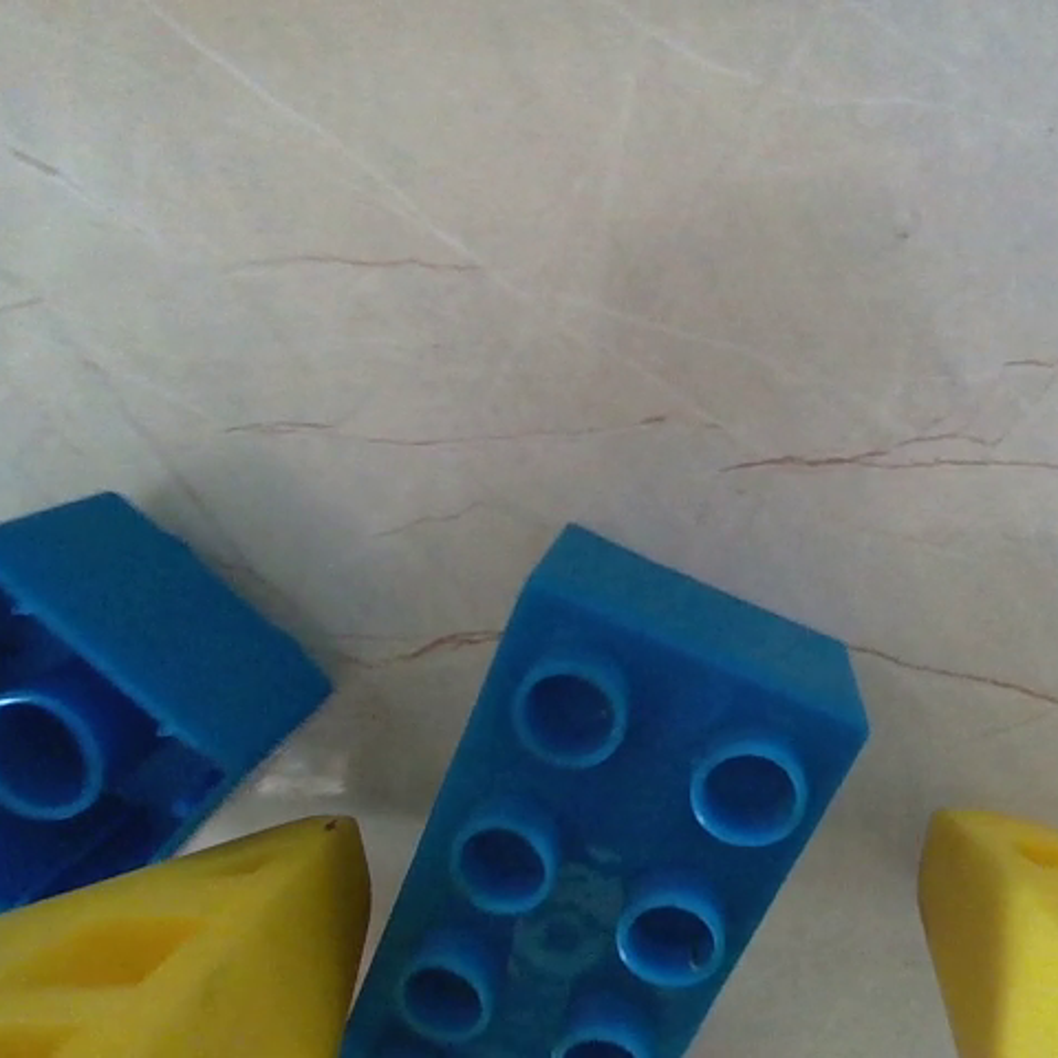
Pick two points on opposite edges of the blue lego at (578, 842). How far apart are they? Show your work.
True size ≈ 3.0 cm
Edges: (444, 783), (756, 922)
Size in the image = √((756 - 444)² + (922 - 783)²) = 342 px
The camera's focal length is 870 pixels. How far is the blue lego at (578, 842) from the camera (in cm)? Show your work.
Distance from the camera = focal length × true size / size in the image = 870 × 3.0 / 342 = 7.6 cm
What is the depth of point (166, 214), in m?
0.087
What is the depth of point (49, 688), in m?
0.078
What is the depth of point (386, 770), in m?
0.101
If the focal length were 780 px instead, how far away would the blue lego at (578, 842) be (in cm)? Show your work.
Distance from the camera = focal length × true size / size in the image = 780 × 3.0 / 342 = 6.8 cm
